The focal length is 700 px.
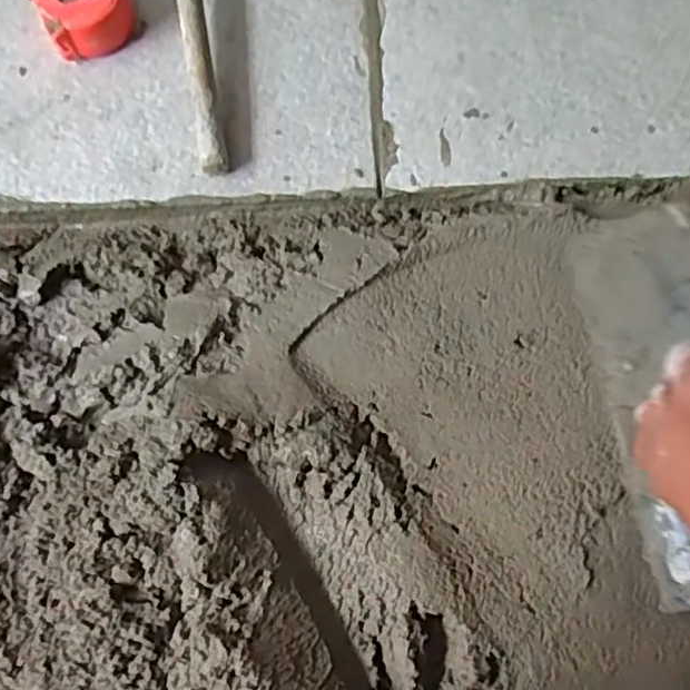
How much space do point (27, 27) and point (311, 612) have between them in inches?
21.81

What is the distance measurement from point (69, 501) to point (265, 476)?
16.2 centimetres

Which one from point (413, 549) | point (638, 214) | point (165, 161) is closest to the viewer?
point (413, 549)

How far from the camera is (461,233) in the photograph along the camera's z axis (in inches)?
22.97

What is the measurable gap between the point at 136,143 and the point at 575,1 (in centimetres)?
39.2

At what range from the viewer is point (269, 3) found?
2.148 ft

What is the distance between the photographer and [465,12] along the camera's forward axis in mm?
642

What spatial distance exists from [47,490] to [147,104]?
13.32 inches

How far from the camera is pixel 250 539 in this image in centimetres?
49.8

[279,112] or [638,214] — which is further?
[279,112]

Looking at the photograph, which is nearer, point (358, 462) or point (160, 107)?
point (358, 462)

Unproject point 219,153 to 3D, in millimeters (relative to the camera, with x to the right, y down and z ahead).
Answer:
(-99, -150, 594)

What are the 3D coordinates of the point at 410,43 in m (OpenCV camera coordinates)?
(0.057, -0.250, 0.635)

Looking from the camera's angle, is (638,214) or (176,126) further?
(176,126)

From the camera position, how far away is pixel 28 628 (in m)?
0.573

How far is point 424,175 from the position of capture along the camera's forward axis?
595 mm

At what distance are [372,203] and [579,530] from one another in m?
0.309

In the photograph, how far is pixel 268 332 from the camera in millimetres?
567

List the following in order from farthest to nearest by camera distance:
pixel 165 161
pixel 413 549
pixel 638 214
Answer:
pixel 165 161 > pixel 638 214 > pixel 413 549

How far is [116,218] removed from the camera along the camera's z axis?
24.17 inches

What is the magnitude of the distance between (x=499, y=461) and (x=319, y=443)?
137mm

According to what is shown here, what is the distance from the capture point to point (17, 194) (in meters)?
0.607

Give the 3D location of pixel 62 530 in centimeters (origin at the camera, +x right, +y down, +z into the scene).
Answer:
(-22.0, 14.7, 54.1)
